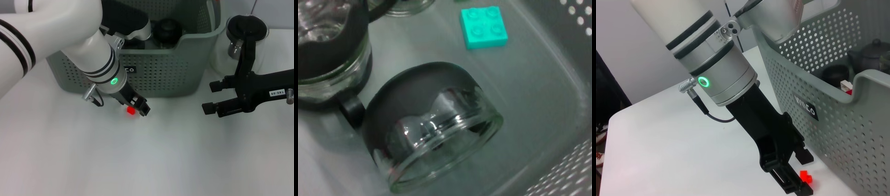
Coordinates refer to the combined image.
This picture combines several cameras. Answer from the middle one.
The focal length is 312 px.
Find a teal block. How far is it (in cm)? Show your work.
Pixel: (483, 26)
Endpoints: (462, 29), (504, 25)
Apparent span = √((504 - 462)² + (29 - 25)²) = 42 px
Real span ≈ 3.2 cm
Distance = focal length × real span / apparent span = 312 × 3.2 / 42 = 23.8 cm
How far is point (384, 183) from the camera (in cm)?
20.5
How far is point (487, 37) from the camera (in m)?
0.240
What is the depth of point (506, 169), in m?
0.212
